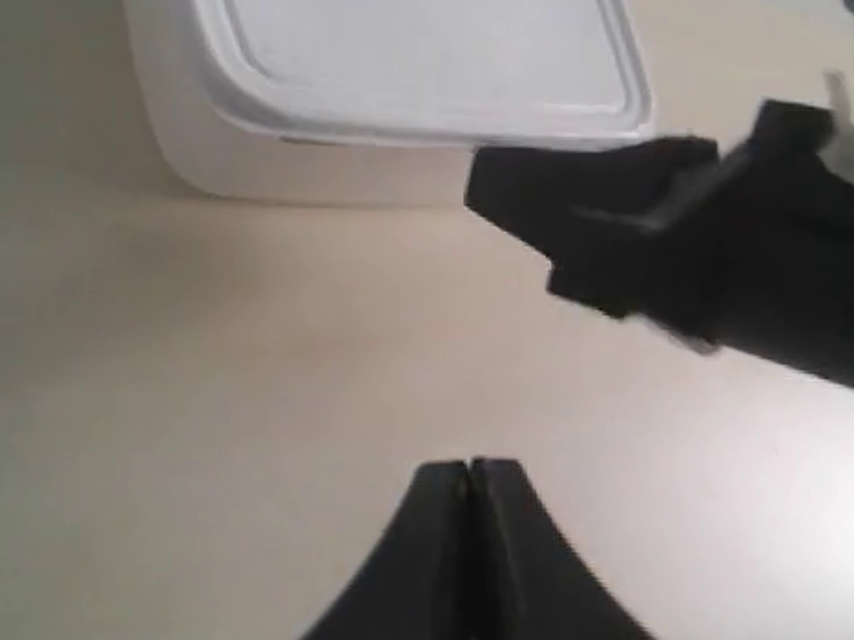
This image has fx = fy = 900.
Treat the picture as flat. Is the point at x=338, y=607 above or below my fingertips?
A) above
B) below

B)

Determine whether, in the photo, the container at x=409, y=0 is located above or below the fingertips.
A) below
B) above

B)

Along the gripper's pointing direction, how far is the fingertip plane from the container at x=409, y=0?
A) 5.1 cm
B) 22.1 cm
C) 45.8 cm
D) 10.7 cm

B)

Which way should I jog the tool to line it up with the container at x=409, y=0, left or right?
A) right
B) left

B)

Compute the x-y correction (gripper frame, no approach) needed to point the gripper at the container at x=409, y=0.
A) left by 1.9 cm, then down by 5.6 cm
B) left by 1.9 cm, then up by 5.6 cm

B)

